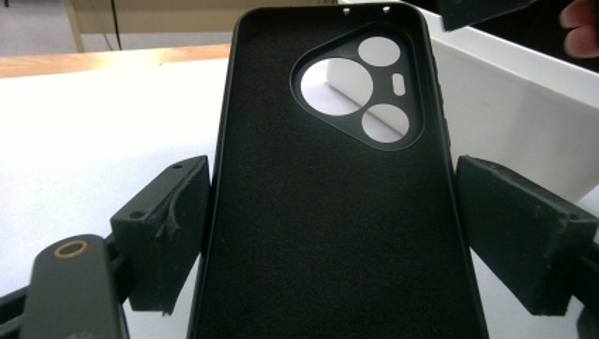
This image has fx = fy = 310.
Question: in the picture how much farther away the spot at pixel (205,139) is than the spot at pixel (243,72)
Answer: about 142 mm

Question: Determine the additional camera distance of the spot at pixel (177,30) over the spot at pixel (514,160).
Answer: about 1097 mm

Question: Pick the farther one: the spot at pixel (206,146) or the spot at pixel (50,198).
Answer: the spot at pixel (206,146)

